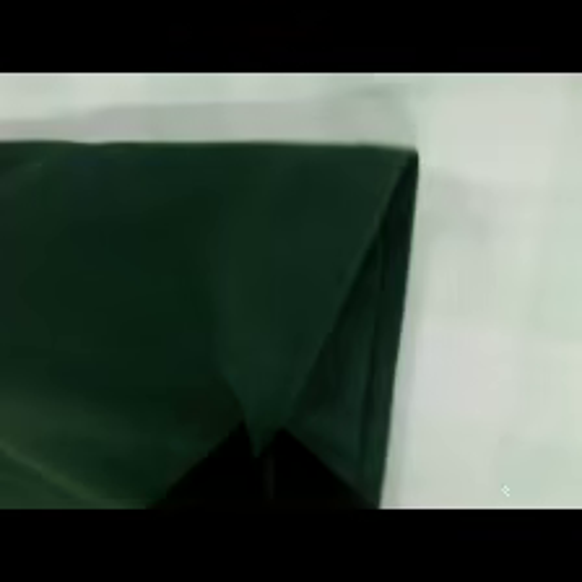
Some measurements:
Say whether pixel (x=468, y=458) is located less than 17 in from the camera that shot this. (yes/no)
Yes
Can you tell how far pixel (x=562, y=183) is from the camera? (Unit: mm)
Pixel (x=562, y=183) appears at a camera distance of 200 mm.
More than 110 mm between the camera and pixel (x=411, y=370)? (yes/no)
Yes
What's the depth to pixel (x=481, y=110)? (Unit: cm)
The distance between the lens and pixel (x=481, y=110) is 20.3 cm.
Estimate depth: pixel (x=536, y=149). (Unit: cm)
The camera is separated from pixel (x=536, y=149) by 20.0 cm.
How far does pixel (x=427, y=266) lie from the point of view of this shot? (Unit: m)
Looking through the camera, pixel (x=427, y=266) is about 0.230 m away.
